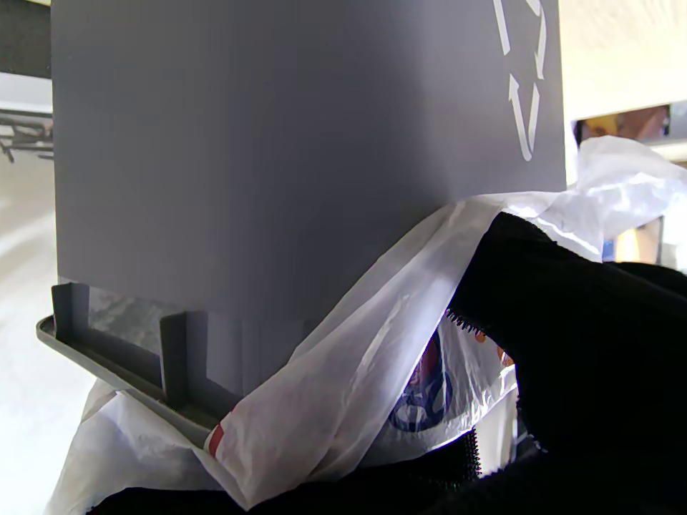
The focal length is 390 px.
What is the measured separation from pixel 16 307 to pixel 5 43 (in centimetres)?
22.7

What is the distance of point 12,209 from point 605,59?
0.774m

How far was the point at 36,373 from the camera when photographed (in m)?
0.316

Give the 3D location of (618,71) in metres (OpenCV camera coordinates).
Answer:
(0.440, -0.299, 0.638)

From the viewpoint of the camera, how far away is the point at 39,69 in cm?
33.8

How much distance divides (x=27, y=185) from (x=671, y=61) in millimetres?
838

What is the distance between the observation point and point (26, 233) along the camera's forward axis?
321 mm

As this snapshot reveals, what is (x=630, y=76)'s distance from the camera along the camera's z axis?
2.137ft

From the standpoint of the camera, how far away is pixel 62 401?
0.326 meters

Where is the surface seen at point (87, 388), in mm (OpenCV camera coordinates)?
(-228, 117, 339)

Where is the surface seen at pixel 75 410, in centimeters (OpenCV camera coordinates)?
(-23.5, 13.4, 33.1)

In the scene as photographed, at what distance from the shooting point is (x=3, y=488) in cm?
29.3

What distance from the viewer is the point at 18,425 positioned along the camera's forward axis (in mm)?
304

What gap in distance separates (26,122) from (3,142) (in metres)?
0.026

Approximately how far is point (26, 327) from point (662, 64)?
0.875 meters

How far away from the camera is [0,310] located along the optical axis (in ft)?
0.997

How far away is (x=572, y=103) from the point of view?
0.778 m
